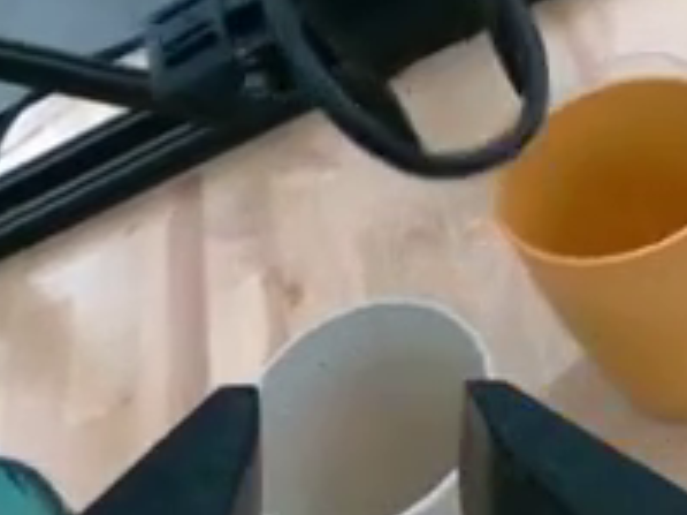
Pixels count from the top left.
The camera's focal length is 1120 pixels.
How much distance separates the camera from pixel <60, 375> (mm)?
642 mm
Who is nearer to the camera, pixel <650, 105> or pixel <277, 212>?
Pixel <650, 105>
Q: distance between pixel <60, 375> and pixel <277, 212> (mm)?
158 mm
I want the one farther from the camera, pixel <264, 295> or pixel <1, 195>.
Pixel <1, 195>
Checking: how far is pixel <191, 423> from my camera right now (mm)?
92 mm
300 mm: is pixel <467, 133> farther than that from the camera?
Yes
